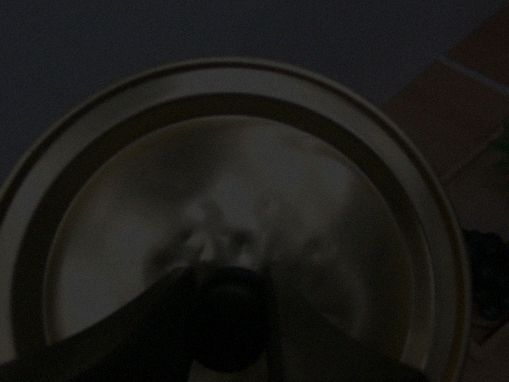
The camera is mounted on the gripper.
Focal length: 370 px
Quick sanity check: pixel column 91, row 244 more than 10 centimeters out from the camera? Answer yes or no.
yes
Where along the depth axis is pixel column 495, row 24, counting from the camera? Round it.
approx. 55 centimeters
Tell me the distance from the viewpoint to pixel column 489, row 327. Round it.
approx. 35 centimeters
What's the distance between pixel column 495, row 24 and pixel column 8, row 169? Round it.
approx. 66 centimeters
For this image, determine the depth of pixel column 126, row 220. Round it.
approx. 17 centimeters
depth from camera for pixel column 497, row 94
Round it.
approx. 49 centimeters
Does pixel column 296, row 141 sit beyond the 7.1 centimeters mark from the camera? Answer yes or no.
yes
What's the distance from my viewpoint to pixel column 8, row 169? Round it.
approx. 30 centimeters
